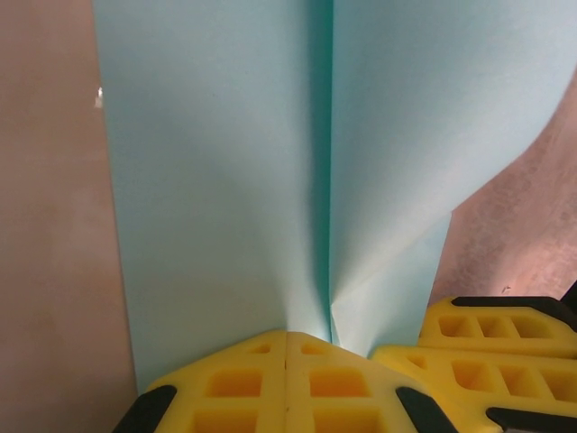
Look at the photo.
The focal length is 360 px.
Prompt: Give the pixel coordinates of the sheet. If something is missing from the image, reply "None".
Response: (217, 180)

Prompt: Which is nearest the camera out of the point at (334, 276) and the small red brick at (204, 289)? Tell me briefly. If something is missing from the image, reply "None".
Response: None

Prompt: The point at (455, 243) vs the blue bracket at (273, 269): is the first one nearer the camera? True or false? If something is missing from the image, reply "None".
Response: None

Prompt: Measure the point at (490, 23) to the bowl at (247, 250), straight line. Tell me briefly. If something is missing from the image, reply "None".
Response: None

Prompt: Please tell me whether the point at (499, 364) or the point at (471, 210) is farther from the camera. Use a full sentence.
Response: In terms of distance to the camera, between the point at (499, 364) and the point at (471, 210) the larger belongs to the point at (471, 210).

